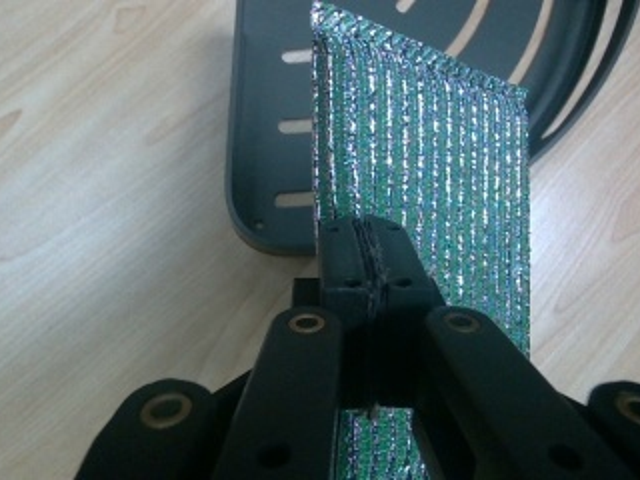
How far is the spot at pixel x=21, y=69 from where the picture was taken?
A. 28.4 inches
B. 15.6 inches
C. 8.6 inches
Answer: C
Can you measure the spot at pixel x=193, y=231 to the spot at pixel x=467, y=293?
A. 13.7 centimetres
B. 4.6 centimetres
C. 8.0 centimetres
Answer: A
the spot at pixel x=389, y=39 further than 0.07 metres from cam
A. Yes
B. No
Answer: A
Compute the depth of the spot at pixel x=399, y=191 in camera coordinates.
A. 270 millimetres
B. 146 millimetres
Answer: B
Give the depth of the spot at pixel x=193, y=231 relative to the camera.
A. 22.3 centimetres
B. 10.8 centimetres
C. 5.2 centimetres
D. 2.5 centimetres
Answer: A
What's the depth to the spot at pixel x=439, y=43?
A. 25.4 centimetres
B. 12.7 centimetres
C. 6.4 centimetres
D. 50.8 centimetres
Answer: A
